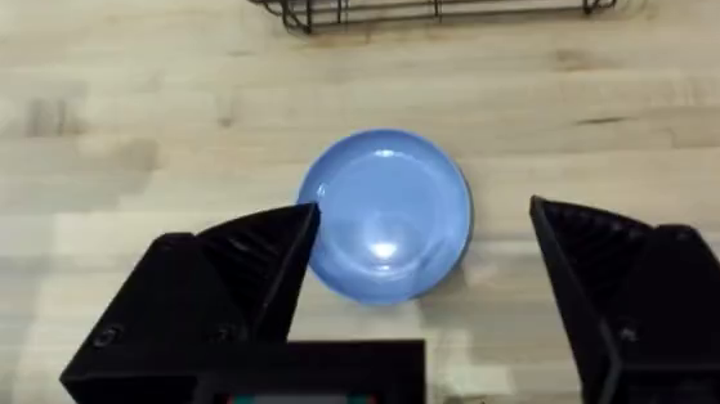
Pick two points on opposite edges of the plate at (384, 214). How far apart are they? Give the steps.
Physical size ≈ 17.5 cm
Edge pixels: (369, 130), (404, 299)
Apparent size = √((404 − 369)² + (299 − 130)²) = 173 px
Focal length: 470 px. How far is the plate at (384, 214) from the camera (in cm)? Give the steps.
Depth = focal length × physical size ÷ apparent size = 470 × 17.5 ÷ 173 = 47.5 cm
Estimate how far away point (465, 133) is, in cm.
50.5
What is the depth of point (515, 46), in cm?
52.2
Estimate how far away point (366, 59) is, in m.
0.533
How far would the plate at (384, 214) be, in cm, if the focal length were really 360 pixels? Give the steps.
Depth = focal length × physical size ÷ apparent size = 360 × 17.5 ÷ 173 = 36.4 cm
